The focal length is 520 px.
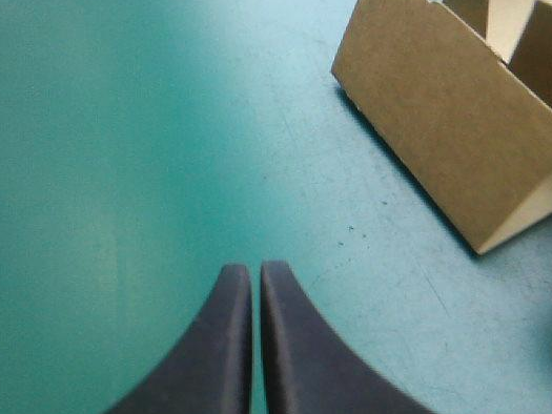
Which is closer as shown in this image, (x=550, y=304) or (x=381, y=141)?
(x=550, y=304)

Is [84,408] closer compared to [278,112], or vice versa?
[84,408]

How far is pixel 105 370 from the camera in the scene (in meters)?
0.362

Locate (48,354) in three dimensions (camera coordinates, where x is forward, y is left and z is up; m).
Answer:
(0.375, 0.162, -0.105)

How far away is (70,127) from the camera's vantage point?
474mm

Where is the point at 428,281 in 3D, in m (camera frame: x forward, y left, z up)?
(0.347, -0.098, -0.047)

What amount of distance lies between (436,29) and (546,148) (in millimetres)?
96

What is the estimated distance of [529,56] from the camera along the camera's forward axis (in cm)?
32.9

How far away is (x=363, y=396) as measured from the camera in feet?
0.229

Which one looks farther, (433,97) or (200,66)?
(200,66)

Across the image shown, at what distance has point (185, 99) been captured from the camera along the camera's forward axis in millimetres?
463

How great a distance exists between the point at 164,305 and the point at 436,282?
18.6cm

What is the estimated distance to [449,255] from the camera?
0.352 metres

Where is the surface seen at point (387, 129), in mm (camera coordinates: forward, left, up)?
(387, -82, 58)

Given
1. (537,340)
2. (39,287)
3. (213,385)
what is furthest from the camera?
(39,287)

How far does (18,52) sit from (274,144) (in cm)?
32.5

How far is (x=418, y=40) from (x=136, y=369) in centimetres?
28.7

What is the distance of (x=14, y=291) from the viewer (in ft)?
1.326

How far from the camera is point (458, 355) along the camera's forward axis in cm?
32.4

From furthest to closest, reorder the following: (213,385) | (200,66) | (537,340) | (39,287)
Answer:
(200,66) > (39,287) > (537,340) > (213,385)

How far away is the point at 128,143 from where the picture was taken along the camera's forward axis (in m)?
0.452

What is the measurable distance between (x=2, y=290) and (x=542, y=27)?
42.0cm
